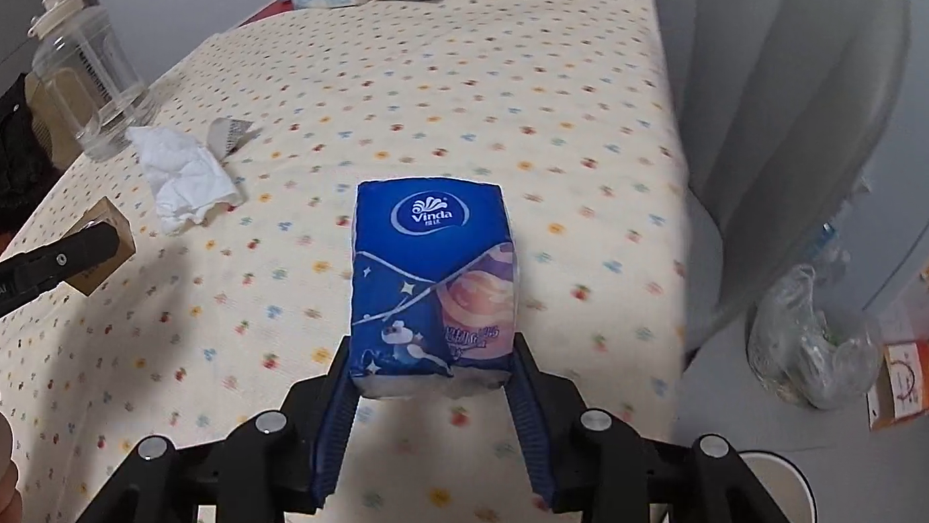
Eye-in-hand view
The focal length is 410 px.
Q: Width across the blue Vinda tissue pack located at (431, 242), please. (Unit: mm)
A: Approximately 48 millimetres.
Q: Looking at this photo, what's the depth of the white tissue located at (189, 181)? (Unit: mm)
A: About 234 millimetres.
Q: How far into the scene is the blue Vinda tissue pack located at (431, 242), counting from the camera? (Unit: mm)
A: The depth is 128 millimetres.
